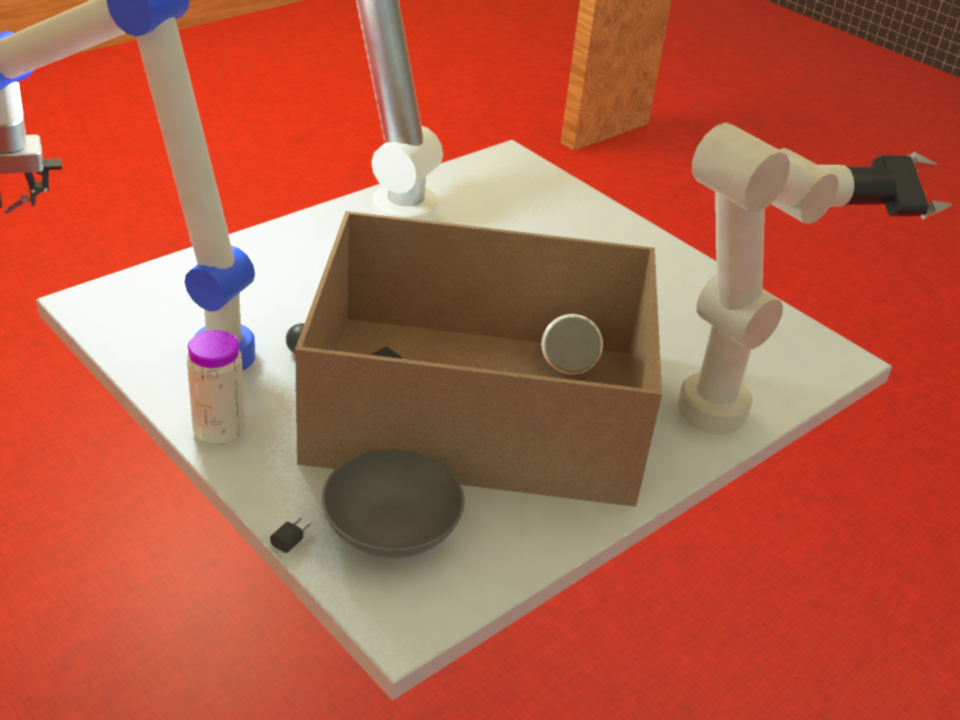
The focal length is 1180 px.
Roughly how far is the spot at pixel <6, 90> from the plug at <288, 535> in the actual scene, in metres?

around 0.7 m

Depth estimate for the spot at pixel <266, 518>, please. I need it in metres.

around 1.3 m

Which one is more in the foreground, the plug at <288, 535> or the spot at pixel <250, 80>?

the plug at <288, 535>

